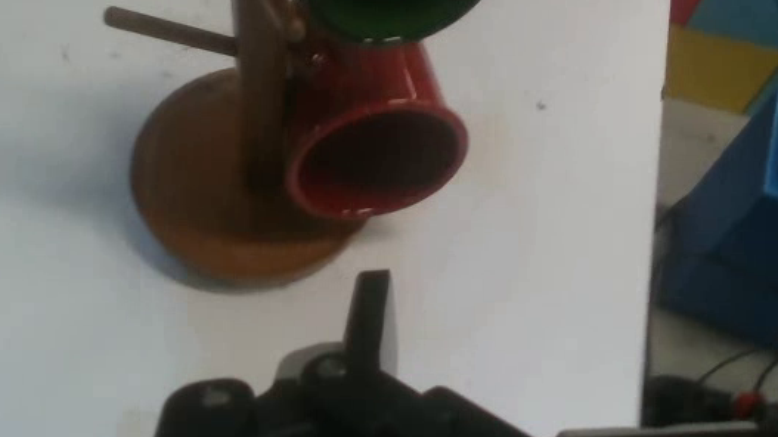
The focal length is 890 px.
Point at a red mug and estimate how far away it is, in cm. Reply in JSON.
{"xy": [375, 143], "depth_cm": 51.5}
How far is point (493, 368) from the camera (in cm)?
49.9
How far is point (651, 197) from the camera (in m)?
0.579
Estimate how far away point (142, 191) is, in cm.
50.8
